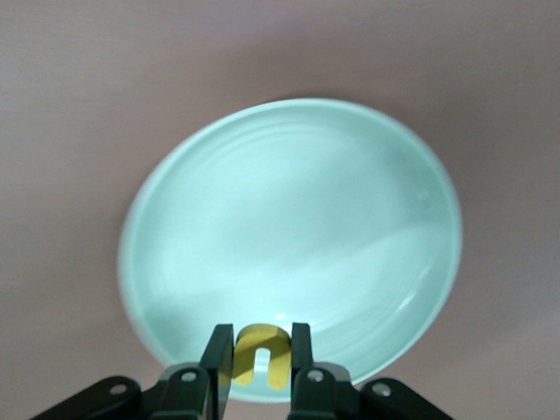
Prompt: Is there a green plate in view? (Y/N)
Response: Y

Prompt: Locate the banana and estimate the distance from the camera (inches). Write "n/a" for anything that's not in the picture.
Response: n/a

